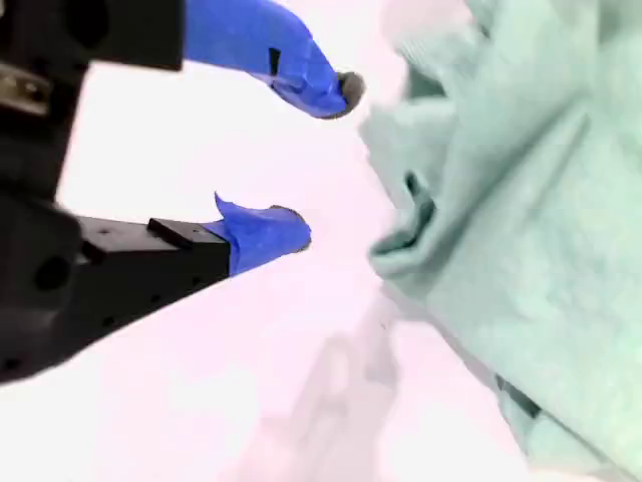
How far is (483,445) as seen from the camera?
161 mm

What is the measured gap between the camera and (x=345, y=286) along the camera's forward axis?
212 mm

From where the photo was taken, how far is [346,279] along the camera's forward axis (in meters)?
0.21

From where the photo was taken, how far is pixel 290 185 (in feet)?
0.83

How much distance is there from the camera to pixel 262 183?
269 millimetres

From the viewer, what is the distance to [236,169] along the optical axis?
288mm

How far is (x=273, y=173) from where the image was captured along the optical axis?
0.27 m

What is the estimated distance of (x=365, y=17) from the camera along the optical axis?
0.26 m
